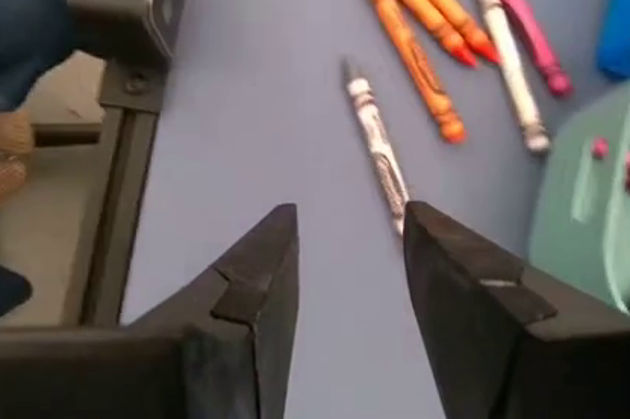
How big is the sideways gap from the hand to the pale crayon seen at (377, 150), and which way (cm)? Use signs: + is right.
2.0

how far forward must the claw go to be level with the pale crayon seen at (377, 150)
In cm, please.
9.3

